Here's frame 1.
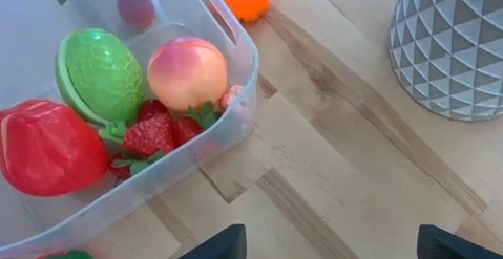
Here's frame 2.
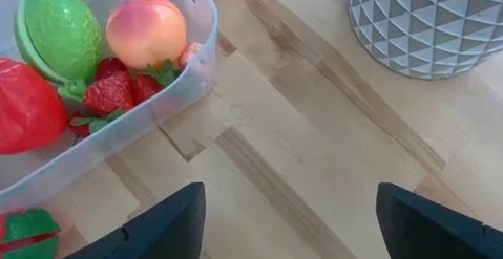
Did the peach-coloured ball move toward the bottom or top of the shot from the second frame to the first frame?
bottom
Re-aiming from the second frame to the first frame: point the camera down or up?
up
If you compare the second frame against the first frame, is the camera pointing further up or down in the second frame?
down
